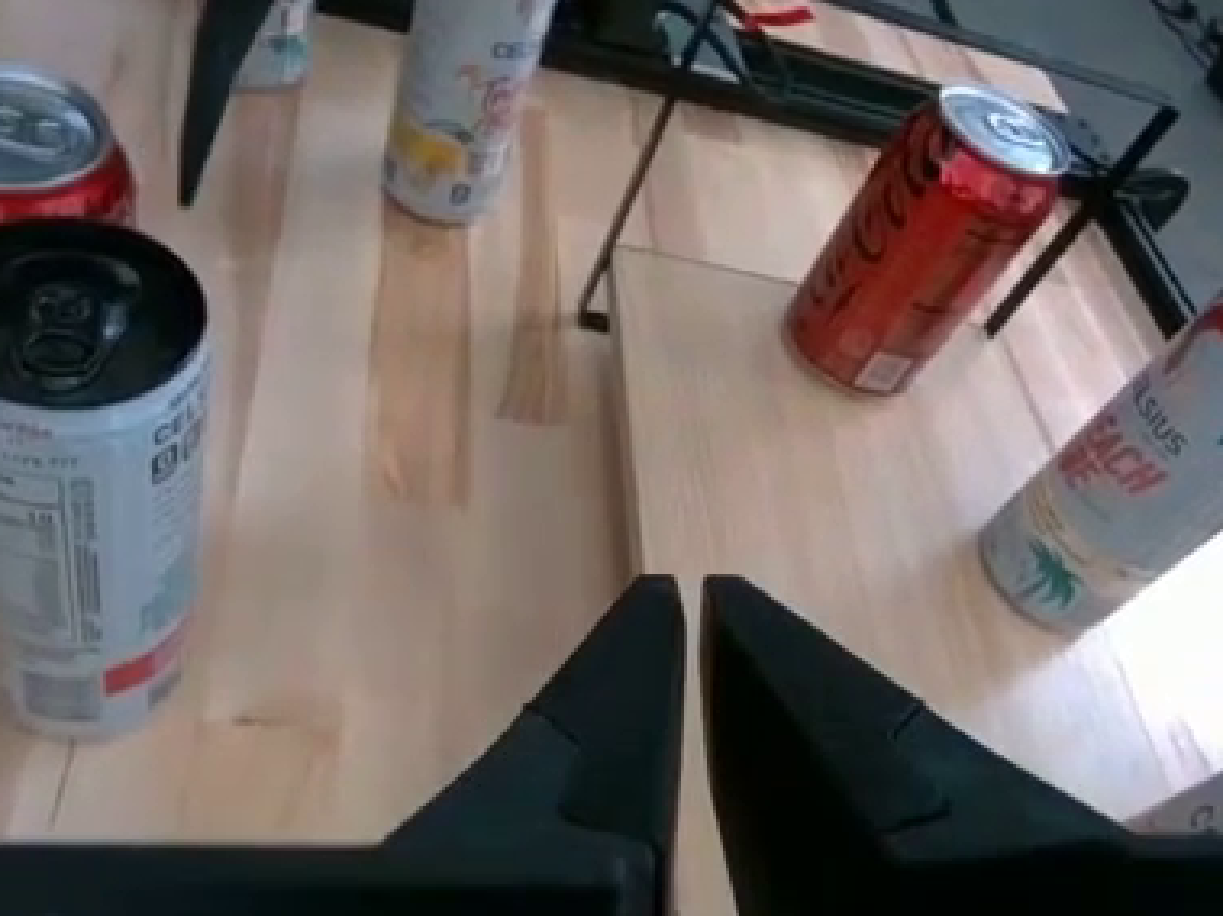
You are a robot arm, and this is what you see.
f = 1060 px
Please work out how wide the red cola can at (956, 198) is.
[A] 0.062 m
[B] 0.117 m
A
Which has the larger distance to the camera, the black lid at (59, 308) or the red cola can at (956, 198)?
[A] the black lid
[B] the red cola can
B
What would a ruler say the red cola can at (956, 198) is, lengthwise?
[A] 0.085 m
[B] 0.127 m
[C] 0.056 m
B
